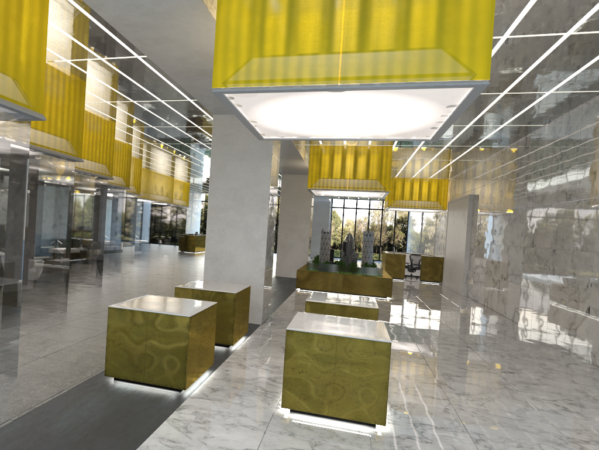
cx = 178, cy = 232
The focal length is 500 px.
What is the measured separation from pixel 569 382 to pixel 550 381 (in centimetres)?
35

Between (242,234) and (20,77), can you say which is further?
(242,234)

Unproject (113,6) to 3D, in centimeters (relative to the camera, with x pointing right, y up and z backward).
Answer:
(-88, 311, -686)

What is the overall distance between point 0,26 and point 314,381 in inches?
242

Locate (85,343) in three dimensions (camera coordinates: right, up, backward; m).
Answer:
(-1.81, -2.15, -9.75)

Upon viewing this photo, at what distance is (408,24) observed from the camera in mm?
5570

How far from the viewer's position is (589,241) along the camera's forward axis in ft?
36.8

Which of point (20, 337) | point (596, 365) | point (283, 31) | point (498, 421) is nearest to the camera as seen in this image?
point (283, 31)

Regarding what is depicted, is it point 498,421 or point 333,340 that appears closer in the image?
point 333,340

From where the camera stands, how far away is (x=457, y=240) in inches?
952

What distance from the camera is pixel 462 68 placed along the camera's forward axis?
5394 mm

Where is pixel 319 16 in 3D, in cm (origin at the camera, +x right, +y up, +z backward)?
(167, 255, -588)

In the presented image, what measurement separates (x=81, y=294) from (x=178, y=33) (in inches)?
397

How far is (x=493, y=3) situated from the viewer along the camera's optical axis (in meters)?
5.30

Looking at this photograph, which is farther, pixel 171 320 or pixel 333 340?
pixel 171 320

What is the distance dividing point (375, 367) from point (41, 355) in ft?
17.9

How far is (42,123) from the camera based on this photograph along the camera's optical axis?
11.1m

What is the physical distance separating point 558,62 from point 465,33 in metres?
5.78

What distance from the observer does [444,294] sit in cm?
2261

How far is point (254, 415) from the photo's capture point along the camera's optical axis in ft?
21.4

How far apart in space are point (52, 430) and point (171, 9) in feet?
18.4

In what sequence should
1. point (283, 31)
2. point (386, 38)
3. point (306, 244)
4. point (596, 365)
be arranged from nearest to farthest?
1. point (386, 38)
2. point (283, 31)
3. point (596, 365)
4. point (306, 244)

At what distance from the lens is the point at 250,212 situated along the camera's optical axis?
1286cm
